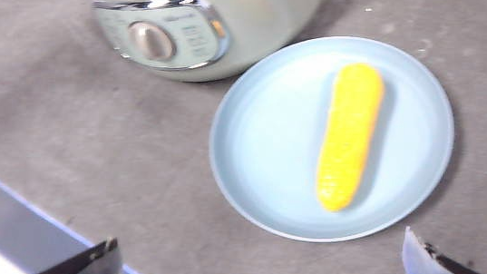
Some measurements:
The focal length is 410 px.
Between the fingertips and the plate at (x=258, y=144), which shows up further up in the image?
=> the plate at (x=258, y=144)
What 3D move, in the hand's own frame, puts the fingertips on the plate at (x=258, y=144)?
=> 0.006 m to the left / 0.041 m down / 0.242 m forward
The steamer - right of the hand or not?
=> no
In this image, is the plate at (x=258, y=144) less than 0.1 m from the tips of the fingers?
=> no
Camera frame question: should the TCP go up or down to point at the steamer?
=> up
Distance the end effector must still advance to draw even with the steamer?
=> approx. 0.234 m
